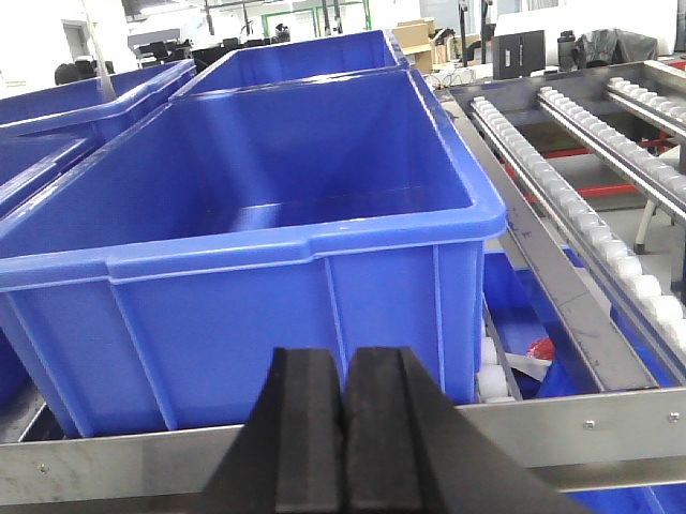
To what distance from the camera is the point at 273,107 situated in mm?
740

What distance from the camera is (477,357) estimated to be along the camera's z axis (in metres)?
0.40

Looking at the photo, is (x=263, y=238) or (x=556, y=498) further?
(x=263, y=238)

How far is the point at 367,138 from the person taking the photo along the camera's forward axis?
0.76 metres

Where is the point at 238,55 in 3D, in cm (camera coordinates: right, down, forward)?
(-22.2, -39.3, 112.8)

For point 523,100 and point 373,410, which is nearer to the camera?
point 373,410

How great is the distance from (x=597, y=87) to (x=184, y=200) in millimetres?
1019

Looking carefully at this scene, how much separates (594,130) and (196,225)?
713mm

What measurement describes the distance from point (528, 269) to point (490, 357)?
0.12 m

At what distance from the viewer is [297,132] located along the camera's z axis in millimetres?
755

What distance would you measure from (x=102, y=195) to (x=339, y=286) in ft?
0.99

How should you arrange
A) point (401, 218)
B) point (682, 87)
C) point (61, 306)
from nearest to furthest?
1. point (401, 218)
2. point (61, 306)
3. point (682, 87)

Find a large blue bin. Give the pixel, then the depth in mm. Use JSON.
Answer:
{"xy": [268, 214], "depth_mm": 768}

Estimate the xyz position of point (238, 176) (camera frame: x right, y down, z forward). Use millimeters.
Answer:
(-154, -94, 783)

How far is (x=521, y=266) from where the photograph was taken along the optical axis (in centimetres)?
54.0

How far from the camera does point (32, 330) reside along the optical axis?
1.164 feet

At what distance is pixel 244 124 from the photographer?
75.1cm

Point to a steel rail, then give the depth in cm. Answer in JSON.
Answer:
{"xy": [600, 423], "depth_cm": 38.4}

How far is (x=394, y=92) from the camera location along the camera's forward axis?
72.8 centimetres
